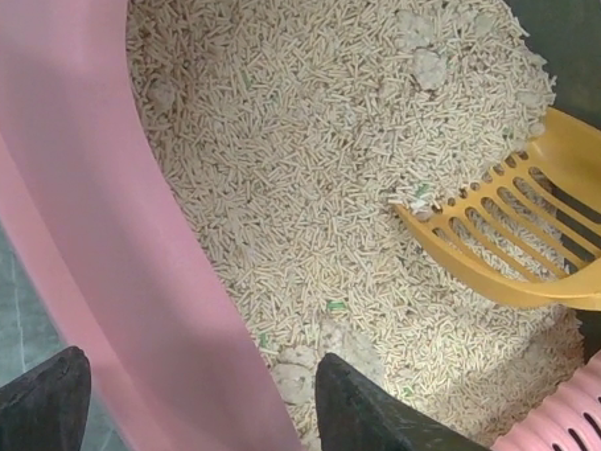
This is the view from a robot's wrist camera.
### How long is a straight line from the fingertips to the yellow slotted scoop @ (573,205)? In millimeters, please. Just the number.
232

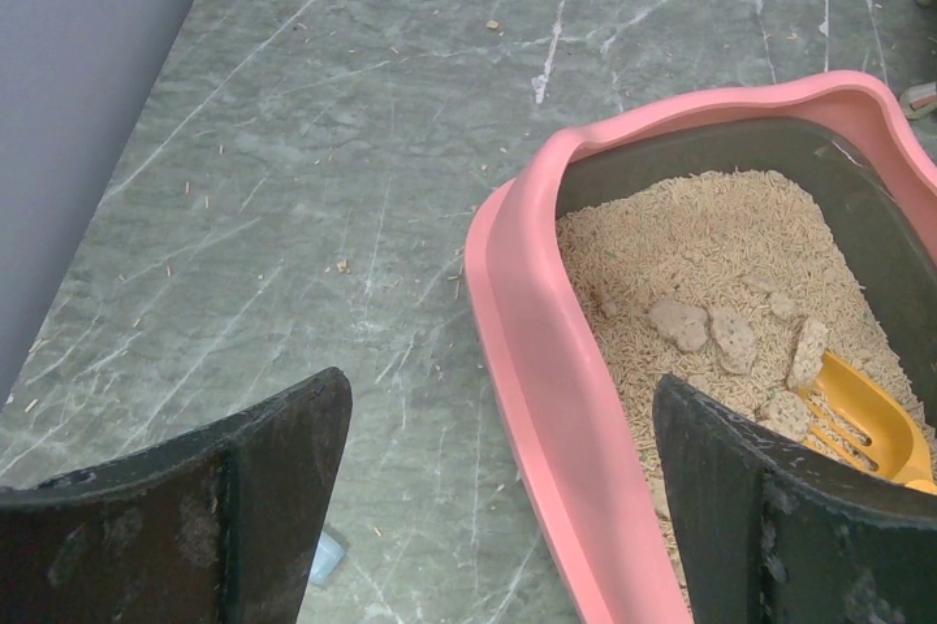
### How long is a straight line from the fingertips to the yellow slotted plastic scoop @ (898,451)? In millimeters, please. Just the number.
292

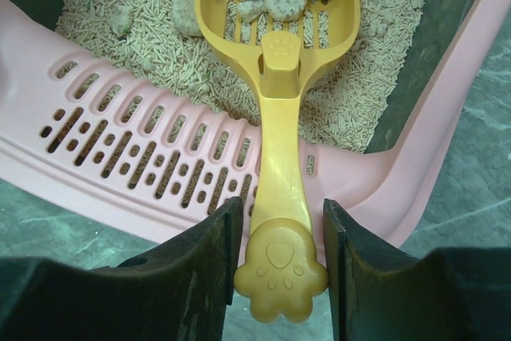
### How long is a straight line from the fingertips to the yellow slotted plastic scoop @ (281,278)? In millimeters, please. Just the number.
40

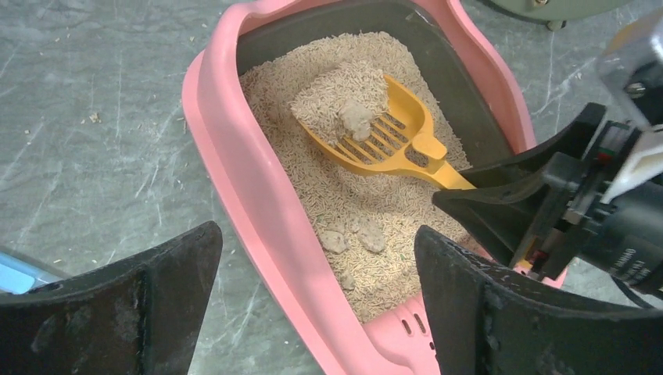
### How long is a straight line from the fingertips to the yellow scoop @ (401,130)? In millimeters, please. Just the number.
197

